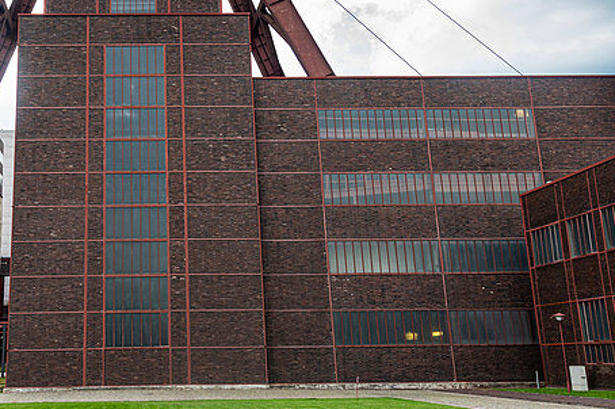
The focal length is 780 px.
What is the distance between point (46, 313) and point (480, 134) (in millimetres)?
26572

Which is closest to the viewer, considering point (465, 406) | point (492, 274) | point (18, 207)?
point (465, 406)

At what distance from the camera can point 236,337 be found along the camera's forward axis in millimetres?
41464

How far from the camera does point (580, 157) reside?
49010mm

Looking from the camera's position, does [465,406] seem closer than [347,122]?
Yes

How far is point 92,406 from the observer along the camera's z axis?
29.1 meters

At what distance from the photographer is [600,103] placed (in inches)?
1958

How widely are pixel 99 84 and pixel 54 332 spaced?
1367cm

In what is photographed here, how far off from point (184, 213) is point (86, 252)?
18.7 ft

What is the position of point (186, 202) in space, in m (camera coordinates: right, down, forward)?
(-6.60, -0.10, 42.00)

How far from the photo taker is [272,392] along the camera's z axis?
3890 cm

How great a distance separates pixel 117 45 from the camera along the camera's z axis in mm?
42760

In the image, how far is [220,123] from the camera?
43097 millimetres

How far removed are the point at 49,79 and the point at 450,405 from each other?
26.3 metres

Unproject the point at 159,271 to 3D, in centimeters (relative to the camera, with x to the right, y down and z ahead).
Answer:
(-791, 356, 4122)

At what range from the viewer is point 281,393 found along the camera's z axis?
3794 cm

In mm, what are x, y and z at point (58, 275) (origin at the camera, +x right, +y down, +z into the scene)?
(-13023, 3809, 39877)

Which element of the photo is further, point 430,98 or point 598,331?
point 430,98

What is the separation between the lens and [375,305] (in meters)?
44.9

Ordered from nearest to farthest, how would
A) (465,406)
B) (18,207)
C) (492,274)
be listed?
(465,406), (18,207), (492,274)

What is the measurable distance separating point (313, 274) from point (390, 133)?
9.45 meters

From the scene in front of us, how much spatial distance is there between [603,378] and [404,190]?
1331cm
